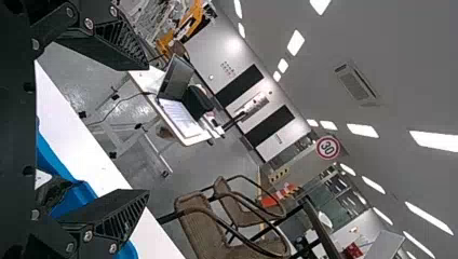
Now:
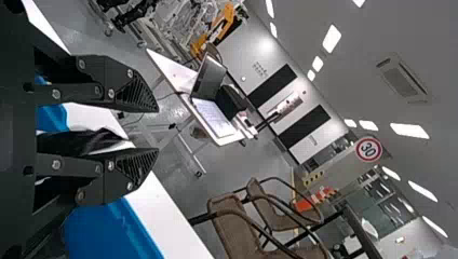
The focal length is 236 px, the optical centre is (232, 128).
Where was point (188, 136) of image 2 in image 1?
[154, 136]
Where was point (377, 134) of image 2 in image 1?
[336, 133]
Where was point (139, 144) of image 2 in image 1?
[102, 143]
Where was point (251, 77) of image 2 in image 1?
[219, 76]
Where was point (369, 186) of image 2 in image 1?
[330, 181]
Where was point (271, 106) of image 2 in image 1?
[238, 105]
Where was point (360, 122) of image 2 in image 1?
[321, 122]
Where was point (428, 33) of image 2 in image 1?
[377, 44]
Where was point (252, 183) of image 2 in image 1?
[219, 182]
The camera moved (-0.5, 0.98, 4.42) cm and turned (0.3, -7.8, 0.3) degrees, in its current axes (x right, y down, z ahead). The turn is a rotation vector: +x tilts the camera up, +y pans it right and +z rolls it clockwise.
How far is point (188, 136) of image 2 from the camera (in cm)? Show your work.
Match in image 1: (154, 136)
Lens distortion: small
Corrected for the turn = (154, 136) rotated by (-0.3, 7.8, -0.3) degrees = (188, 137)
Parallax in y = 137 − 136 = 1 px, too small to triangulate
Depth ≈ 275.9 cm
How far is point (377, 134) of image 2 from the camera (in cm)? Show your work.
Match in image 1: (336, 133)
Lens distortion: small
Corrected for the turn = (336, 133) rotated by (-0.3, 7.8, -0.3) degrees = (377, 134)
Parallax in x = 377 − 377 = 0 px, too small to triangulate
Depth ≈ 661.1 cm
